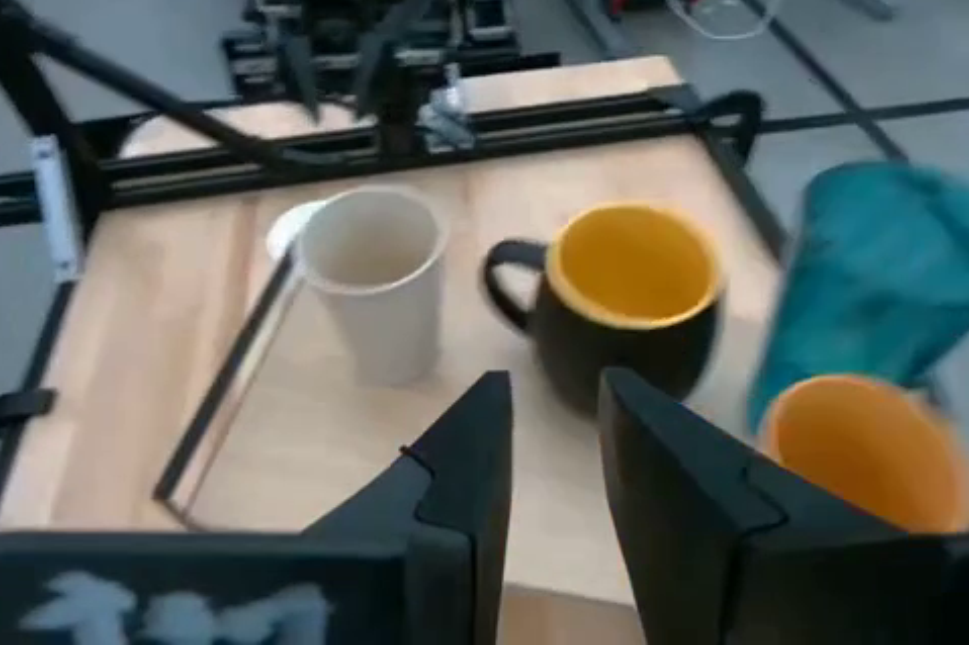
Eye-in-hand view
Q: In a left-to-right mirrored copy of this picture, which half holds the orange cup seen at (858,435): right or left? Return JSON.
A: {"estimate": "left"}
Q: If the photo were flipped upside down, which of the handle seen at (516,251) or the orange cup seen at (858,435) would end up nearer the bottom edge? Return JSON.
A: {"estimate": "the handle"}
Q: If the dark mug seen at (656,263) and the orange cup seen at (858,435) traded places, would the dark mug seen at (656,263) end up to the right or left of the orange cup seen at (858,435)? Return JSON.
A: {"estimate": "right"}
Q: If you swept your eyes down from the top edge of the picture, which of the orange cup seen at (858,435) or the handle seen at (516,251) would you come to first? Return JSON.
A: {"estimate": "the handle"}
